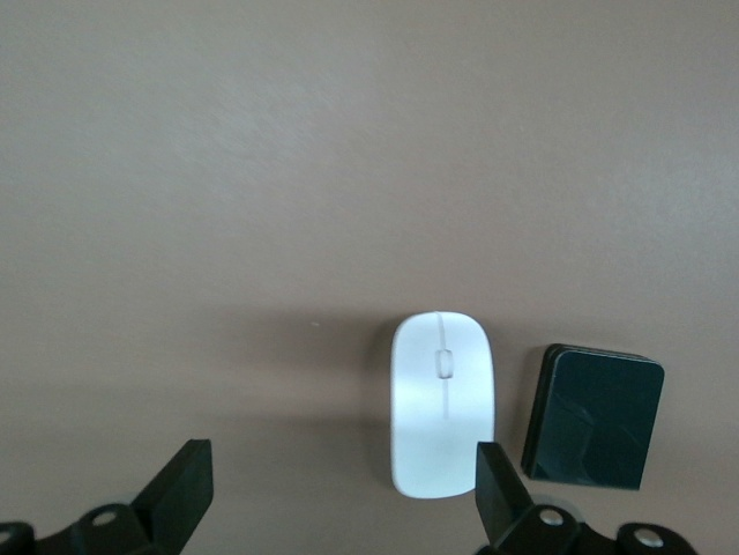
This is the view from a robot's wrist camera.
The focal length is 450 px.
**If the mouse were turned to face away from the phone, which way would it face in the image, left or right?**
left

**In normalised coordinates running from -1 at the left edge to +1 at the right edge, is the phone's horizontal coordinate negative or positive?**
positive

